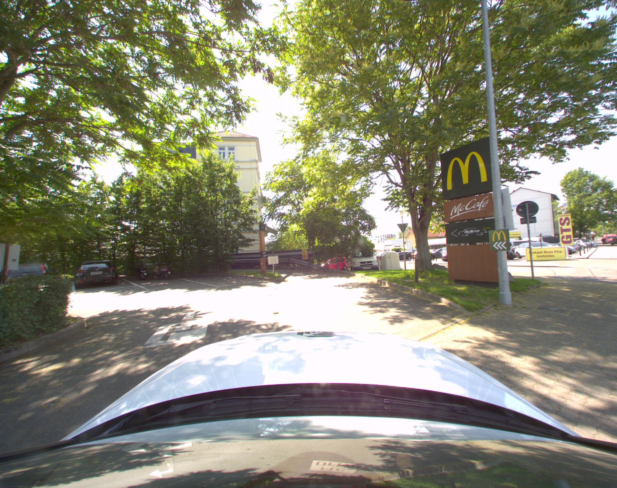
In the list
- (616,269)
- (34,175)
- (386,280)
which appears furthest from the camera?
(616,269)

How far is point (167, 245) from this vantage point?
1633cm

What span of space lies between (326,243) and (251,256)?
839 centimetres

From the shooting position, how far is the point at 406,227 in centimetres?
1728

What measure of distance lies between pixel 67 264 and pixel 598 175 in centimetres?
9029

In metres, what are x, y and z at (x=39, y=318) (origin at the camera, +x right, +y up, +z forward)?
(-4.97, -1.36, 4.19)

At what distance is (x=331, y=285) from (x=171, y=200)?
1385 cm

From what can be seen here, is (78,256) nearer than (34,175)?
No

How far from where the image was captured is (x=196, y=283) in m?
13.3

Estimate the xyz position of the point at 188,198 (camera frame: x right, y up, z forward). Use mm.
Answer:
(-8831, 3094, 16380)

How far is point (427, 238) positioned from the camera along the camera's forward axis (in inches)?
382

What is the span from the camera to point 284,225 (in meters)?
23.0

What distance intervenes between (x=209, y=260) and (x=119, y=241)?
231 inches

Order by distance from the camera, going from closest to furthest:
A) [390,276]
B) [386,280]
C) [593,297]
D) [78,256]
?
[593,297] < [386,280] < [390,276] < [78,256]

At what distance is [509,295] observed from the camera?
539cm

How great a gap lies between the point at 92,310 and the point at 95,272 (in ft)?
23.2

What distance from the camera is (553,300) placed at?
5.67 m

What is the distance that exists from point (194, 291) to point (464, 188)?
11219mm

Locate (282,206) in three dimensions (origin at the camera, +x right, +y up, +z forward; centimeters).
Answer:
(-258, 308, 1994)

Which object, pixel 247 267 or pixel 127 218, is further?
pixel 247 267

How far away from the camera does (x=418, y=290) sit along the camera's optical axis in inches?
270

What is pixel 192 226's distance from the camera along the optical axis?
56.8ft

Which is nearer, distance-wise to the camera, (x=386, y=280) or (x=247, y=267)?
(x=386, y=280)
